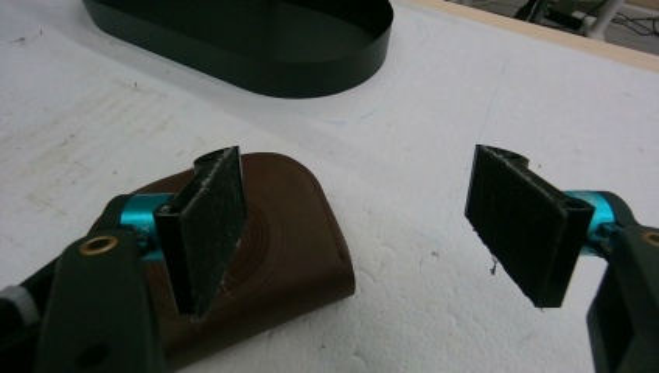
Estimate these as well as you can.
Comparing point column 345, row 174 with the brown pouch seen at column 288, row 233, the nearer to the camera is the brown pouch seen at column 288, row 233.
How much farther point column 80, row 52 is than point column 555, row 275 from the camera: 0.199 meters.
The depth offset of point column 633, row 157 relative to point column 184, row 209 is 0.147 meters.
The actual distance between point column 345, row 174 and the brown pouch seen at column 288, row 233 is close to 0.069 meters.
Seen from the camera, of point column 196, row 90 and point column 104, row 268 the further one is point column 196, row 90.
